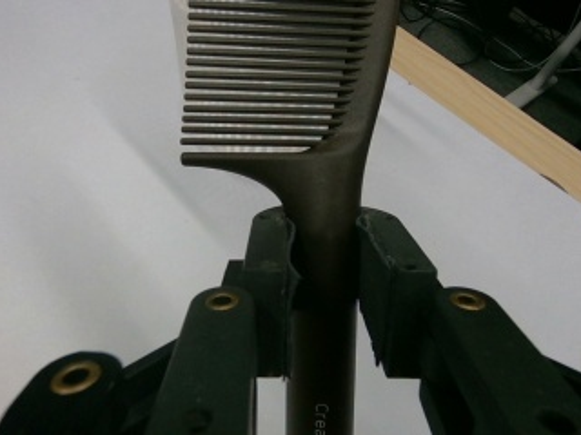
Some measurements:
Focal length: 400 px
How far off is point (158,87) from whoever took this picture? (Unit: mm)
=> 301 mm.
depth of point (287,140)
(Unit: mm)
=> 94 mm.
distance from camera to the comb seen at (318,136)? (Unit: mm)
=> 94 mm.
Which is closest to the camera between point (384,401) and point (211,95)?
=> Point (211,95).
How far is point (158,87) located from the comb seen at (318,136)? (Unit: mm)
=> 247 mm.
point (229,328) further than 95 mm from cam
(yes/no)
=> No.
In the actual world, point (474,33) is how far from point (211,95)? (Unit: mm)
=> 1817 mm.
